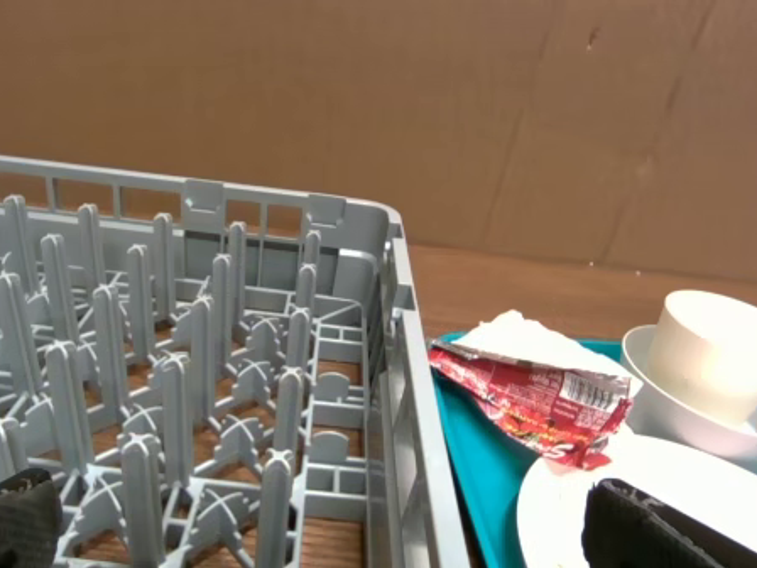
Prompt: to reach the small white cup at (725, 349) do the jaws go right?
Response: Yes.

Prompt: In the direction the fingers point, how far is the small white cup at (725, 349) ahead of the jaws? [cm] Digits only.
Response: 20

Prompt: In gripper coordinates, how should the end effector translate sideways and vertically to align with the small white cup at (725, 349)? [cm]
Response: right: 23, down: 9

